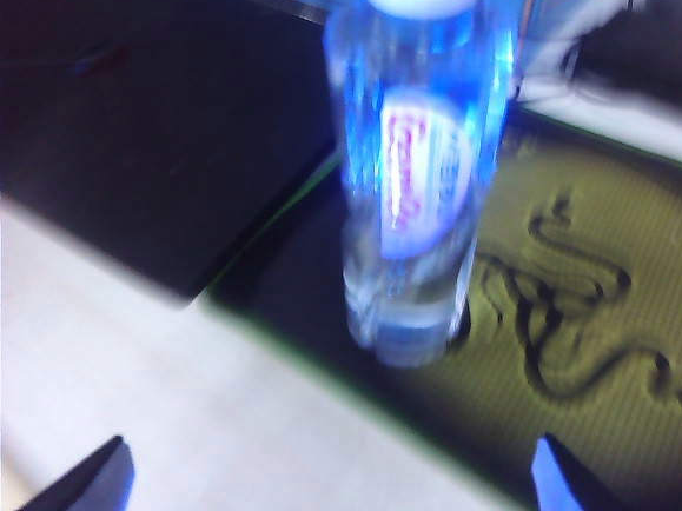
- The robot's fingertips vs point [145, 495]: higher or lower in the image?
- Higher
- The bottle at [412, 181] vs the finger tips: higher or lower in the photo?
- Higher
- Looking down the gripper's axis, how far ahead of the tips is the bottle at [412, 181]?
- 8.8 cm
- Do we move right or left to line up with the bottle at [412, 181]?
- Right
